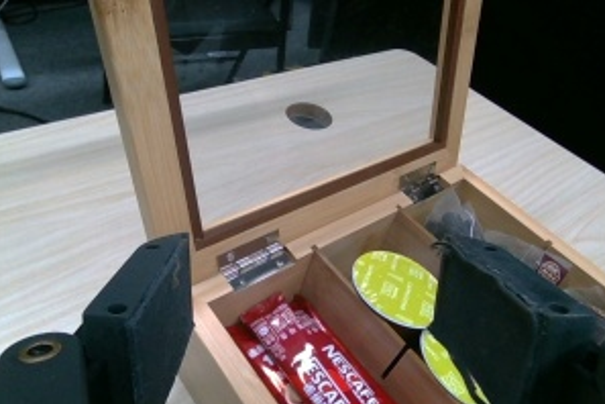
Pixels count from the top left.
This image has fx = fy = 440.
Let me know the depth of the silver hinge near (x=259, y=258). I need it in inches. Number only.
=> 9.0
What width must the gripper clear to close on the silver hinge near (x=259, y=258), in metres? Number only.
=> 0.020
